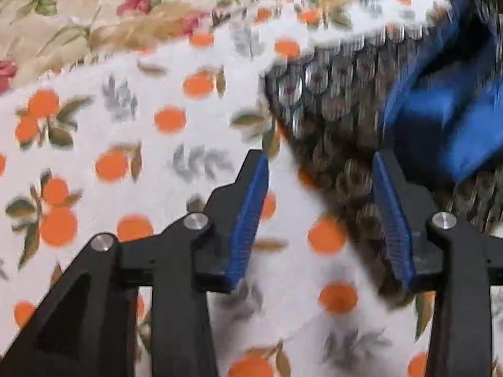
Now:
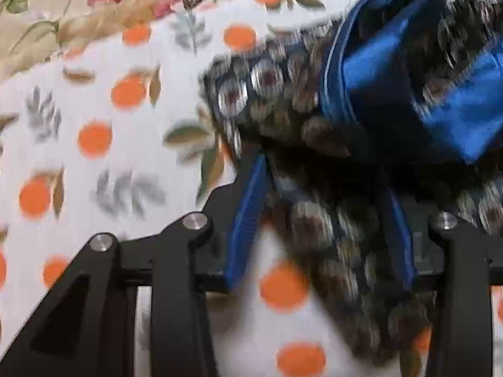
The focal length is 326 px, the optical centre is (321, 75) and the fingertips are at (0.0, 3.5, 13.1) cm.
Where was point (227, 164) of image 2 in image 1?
[282, 144]
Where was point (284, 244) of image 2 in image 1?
[326, 204]
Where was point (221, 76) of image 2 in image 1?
[280, 75]
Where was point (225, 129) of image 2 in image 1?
[284, 116]
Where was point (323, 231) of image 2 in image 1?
[367, 182]
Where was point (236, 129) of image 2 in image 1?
[293, 114]
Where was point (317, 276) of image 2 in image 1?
[353, 226]
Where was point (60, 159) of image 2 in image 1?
[137, 135]
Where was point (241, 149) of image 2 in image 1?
[299, 130]
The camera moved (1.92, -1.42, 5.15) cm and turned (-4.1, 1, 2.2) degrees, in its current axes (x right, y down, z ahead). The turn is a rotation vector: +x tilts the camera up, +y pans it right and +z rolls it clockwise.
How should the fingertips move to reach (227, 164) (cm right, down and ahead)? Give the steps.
Match in image 1: (282, 144)
Lens distortion: too large to triangulate
Depth by eye ≈ 14.6 cm
Right of the camera ≈ -4.5 cm
Down from the camera ≈ 4.3 cm
Offset = (right, down, depth) - fingertips = (-4.5, 4.3, 14.6) - (0.0, 3.5, 13.1) = (-4.5, 0.8, 1.5) cm
If I closed now, would that point be between the fingertips? maybe
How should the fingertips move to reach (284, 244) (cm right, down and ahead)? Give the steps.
Match in image 1: (326, 204)
Lens distortion: too large to triangulate
Depth by eye ≈ 12.9 cm
Right of the camera ≈ -1.7 cm
Down from the camera ≈ 7.5 cm
Offset = (right, down, depth) - fingertips = (-1.7, 7.5, 12.9) - (0.0, 3.5, 13.1) = (-1.7, 4.0, -0.2) cm
If I closed now, would that point be between the fingertips? no
